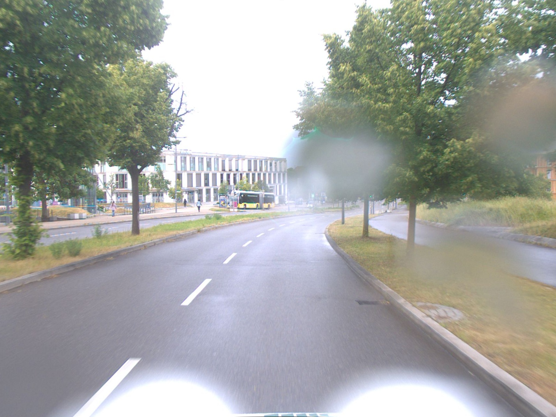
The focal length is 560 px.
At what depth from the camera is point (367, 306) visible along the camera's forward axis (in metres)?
8.68

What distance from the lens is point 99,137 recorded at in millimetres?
14426

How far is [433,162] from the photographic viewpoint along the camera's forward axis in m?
11.9

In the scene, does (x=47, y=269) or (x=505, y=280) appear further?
(x=47, y=269)

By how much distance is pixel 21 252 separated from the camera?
43.8 ft

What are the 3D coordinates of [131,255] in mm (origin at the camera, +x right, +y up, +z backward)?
(-4276, -1303, -16431)

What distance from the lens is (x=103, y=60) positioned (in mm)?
12468

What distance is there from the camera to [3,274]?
1066 centimetres

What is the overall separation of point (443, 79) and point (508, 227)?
9902mm

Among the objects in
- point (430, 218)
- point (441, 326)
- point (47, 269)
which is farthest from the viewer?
point (430, 218)

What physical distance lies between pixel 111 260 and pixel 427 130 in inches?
347

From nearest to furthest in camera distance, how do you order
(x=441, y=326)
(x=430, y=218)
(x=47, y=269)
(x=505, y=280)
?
1. (x=441, y=326)
2. (x=505, y=280)
3. (x=47, y=269)
4. (x=430, y=218)

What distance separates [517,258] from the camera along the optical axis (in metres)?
13.6

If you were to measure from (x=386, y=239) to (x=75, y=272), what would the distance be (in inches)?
501

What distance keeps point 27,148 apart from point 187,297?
19.7ft

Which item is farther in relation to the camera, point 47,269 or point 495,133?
point 47,269

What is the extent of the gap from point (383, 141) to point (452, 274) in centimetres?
292

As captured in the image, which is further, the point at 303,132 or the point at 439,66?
the point at 303,132

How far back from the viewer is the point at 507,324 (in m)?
6.75

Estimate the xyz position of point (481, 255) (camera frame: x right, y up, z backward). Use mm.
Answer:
(5270, -1159, -14493)

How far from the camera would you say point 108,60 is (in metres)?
12.4

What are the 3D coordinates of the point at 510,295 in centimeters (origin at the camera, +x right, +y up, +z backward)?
(357, -127, -862)

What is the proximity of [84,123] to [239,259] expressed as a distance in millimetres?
5267
